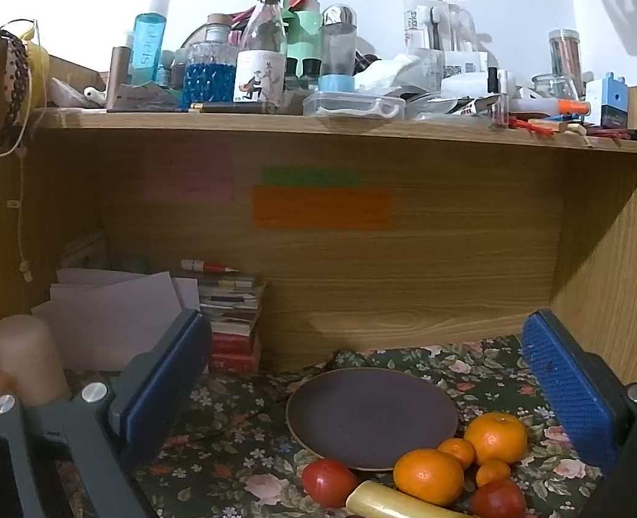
pixel x=215, y=430 z-depth ... 388 mm
cluttered shelf pixel ... x=344, y=123
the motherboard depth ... not found
dark empty plate (x, y) ... x=370, y=414
camera depth of the floral cloth at x=245, y=471 ... 334 mm
